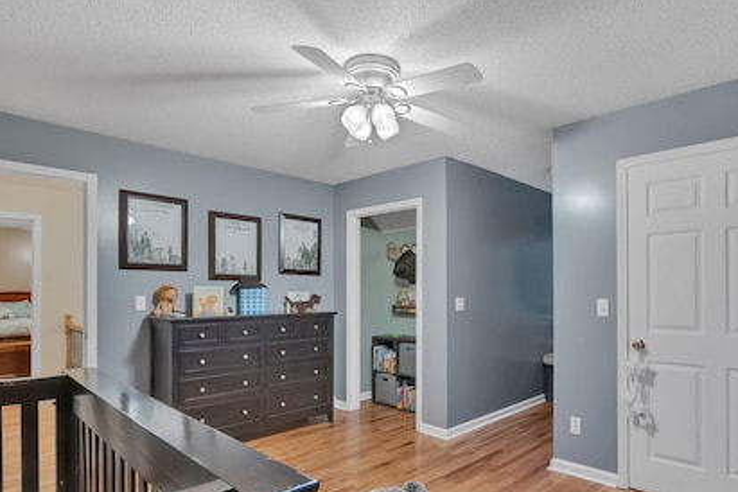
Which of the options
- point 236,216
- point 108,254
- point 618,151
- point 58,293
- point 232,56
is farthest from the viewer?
point 58,293

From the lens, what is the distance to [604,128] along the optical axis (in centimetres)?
286

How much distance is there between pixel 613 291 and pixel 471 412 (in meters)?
1.70

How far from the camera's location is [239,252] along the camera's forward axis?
412 cm

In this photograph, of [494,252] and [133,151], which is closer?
[133,151]

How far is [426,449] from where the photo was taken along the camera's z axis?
3312mm

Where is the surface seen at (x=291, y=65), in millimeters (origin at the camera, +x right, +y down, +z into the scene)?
(-355, -847, 2353)

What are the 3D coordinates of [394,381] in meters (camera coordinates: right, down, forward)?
(0.27, 1.38, 4.58)

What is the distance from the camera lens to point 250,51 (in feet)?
7.30

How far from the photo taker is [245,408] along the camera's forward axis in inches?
140

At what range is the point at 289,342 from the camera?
3873 mm

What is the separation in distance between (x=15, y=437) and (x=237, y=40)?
3.76 m

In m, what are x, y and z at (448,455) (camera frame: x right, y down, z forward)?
(0.58, 1.51, 3.19)

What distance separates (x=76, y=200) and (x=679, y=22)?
19.5 feet

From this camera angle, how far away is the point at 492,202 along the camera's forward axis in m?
4.30

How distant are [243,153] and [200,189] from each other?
0.47 metres

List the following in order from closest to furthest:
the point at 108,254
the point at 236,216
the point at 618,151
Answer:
the point at 618,151, the point at 108,254, the point at 236,216

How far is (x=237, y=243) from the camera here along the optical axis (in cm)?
411

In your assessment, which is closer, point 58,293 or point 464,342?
point 464,342

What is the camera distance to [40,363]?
207 inches

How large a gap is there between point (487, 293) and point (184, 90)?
283 centimetres

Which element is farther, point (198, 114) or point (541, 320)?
point (541, 320)

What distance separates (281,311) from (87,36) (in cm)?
267
